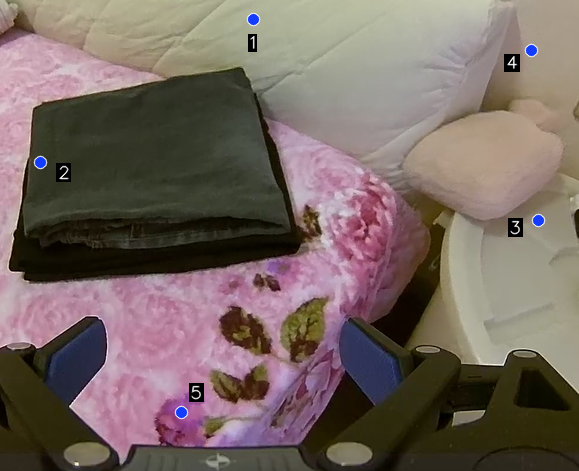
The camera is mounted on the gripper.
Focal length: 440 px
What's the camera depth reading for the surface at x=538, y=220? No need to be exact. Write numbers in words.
Six hundred forty-one millimetres.

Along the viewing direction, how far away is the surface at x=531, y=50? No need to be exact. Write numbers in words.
Six hundred forty millimetres.

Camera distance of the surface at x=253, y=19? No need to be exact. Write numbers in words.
Six hundred forty-eight millimetres.

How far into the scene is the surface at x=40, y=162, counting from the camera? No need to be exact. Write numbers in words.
Five hundred eleven millimetres.

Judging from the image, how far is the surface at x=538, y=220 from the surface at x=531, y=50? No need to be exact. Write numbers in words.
Two hundred eighty-seven millimetres.

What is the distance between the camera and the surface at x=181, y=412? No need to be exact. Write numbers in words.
Four hundred ten millimetres.

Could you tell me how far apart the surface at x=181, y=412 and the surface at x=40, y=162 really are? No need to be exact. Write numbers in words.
Three hundred sixty-four millimetres.

